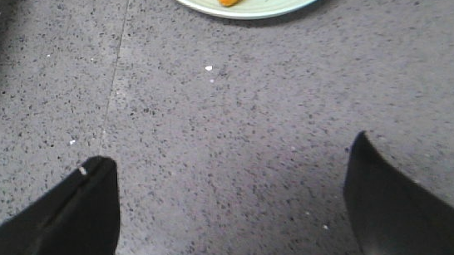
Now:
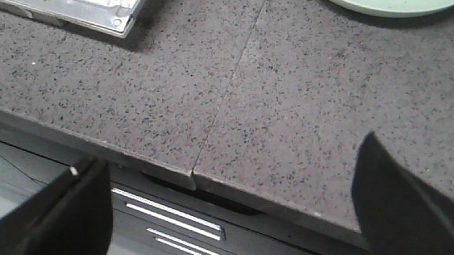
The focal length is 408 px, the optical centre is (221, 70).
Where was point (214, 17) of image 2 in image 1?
[66, 57]
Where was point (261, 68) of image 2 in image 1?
[135, 114]
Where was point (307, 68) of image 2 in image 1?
[188, 100]
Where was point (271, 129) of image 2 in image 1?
[158, 191]
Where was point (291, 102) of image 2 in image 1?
[177, 150]
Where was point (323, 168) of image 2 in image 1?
[223, 224]
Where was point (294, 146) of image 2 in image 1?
[188, 206]
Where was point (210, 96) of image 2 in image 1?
hidden
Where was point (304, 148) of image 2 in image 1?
[199, 205]
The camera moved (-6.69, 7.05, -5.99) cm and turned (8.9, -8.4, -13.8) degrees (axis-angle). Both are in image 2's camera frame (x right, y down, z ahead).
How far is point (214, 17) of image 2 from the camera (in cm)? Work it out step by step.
Match in image 1: (66, 57)
Lens distortion: small
Without the rotation = (66, 57) rotated by (-8.9, 8.4, 13.8) degrees = (130, 91)
Shift in x = 130 - 214 = -84 px
Pixels from centre = 130 - 221 = -91 px
Depth = (focal length * move right - pixels from centre * move ahead) / shift = (408 * (-6.69) - (-91) * (-5.99)) / (-84) = (-2729.52 - 545.09) / (-84) = -3274.61 / (-84) = 39.0 cm
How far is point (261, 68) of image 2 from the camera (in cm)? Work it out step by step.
Match in image 1: (135, 114)
Lens distortion: small
Without the rotation = (135, 114) rotated by (-8.9, 8.4, 13.8) degrees = (179, 163)
Shift in y = 163 - 68 = 95 px
Pixels from centre = 163 - 70 = 93 px
Depth = (focal length * move down - pixels from centre * move ahead) / shift = (408 * 7.05 - 93 * (-5.99)) / 95 = (2876.4 - (-557.07)) / 95 = 3433.47 / 95 = 36.1 cm
